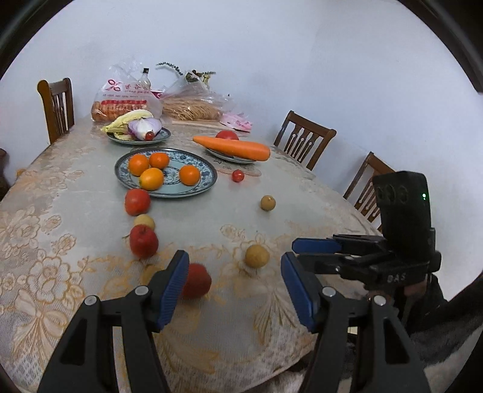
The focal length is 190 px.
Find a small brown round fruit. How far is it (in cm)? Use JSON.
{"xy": [257, 257], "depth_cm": 18.5}
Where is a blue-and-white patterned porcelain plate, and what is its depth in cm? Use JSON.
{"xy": [165, 133], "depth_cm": 46.0}
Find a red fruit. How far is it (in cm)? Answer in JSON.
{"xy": [143, 239], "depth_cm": 15.2}
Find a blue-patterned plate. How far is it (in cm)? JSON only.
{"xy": [171, 189], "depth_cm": 26.9}
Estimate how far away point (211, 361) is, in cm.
10.5
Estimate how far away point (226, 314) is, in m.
0.144
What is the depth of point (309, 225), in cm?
30.9
